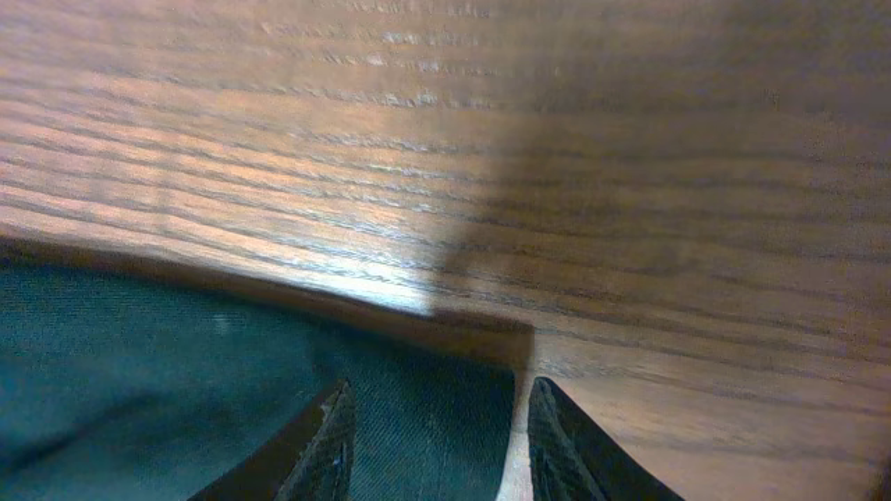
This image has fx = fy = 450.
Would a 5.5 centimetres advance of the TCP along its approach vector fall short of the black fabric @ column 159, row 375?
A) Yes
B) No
B)
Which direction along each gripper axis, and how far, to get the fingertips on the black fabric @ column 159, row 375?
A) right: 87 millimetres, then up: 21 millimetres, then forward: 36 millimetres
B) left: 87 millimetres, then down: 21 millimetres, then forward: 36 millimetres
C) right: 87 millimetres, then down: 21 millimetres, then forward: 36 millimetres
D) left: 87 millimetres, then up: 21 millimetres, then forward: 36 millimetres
B)
